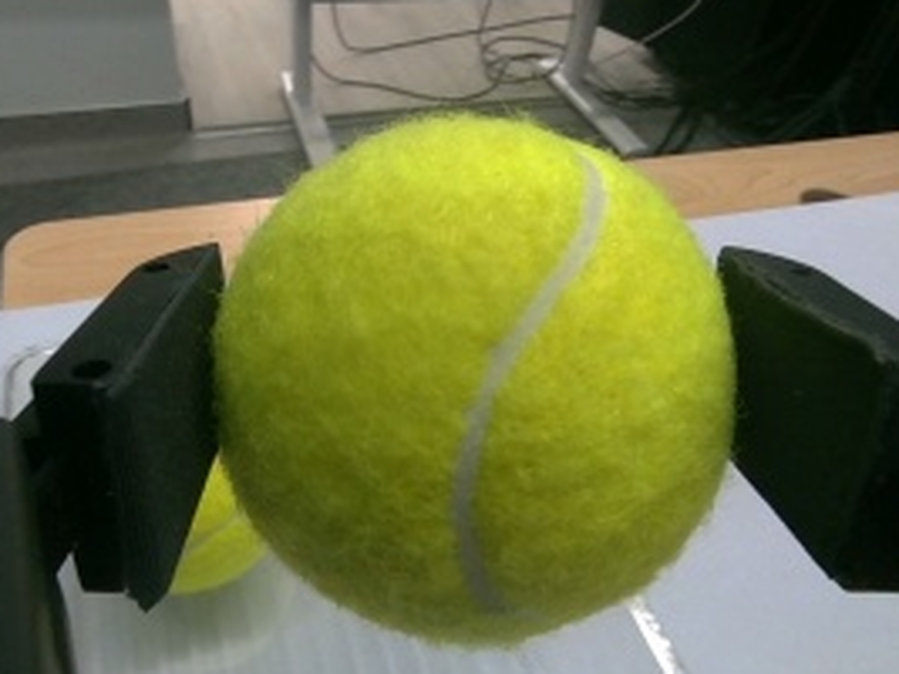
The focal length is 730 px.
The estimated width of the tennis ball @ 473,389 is 66 millimetres.
